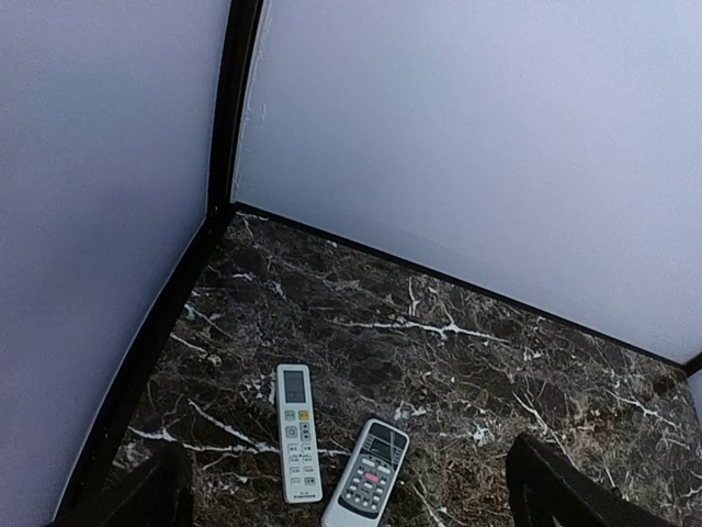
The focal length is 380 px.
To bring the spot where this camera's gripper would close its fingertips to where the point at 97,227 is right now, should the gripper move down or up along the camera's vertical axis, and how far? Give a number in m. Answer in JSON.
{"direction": "up", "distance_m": 0.084}

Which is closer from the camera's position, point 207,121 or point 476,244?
point 207,121

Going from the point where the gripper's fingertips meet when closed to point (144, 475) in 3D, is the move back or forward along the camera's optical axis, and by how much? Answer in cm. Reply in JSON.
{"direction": "back", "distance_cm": 2.2}

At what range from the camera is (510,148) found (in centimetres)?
44.3

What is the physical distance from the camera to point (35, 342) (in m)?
0.202

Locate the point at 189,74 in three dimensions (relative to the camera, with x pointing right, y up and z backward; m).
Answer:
(-0.157, 0.196, -0.332)

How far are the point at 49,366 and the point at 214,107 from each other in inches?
14.18

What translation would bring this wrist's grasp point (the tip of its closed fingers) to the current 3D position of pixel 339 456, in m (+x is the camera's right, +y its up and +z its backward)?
(-0.005, -0.148, -0.272)

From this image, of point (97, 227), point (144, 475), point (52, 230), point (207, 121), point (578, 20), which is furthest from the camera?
point (207, 121)

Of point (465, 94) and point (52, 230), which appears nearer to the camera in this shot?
point (52, 230)

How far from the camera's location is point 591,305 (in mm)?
608

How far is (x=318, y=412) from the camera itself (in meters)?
0.391

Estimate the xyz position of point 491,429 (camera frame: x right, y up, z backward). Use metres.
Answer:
(0.196, -0.214, -0.432)

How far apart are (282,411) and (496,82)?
44.1cm

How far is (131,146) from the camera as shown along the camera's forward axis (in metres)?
0.276

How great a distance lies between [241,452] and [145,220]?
25.7cm

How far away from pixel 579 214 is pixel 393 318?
325 millimetres

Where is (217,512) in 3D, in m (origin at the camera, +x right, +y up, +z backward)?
(-0.118, -0.234, -0.292)

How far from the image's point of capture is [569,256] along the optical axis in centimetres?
54.1

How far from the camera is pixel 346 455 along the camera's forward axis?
0.368 m

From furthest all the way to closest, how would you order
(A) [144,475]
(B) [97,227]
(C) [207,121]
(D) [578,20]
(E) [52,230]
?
(C) [207,121]
(D) [578,20]
(B) [97,227]
(E) [52,230]
(A) [144,475]

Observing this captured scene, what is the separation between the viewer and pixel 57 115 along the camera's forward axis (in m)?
0.169

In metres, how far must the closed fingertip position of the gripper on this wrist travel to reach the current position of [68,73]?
0.246

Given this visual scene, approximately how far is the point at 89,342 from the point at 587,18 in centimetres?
62.2

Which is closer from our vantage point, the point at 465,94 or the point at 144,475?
the point at 144,475

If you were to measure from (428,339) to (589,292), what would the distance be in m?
0.350

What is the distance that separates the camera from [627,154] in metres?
0.401
